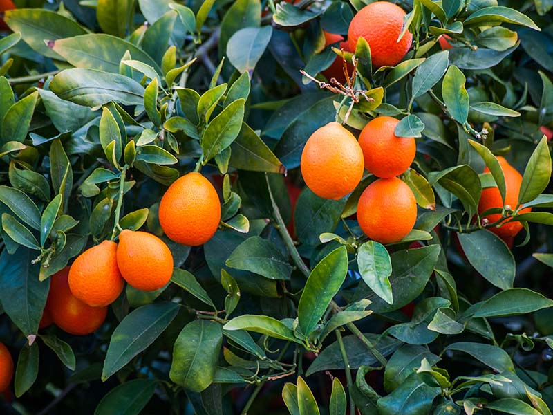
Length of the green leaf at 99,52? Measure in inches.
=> 3.3 inches
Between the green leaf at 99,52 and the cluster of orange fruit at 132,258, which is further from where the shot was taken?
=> the green leaf
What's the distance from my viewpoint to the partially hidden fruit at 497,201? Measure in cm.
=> 65.6 centimetres
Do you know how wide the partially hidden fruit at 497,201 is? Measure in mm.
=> 39 millimetres
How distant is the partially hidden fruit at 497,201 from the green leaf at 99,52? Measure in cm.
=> 32.7 centimetres
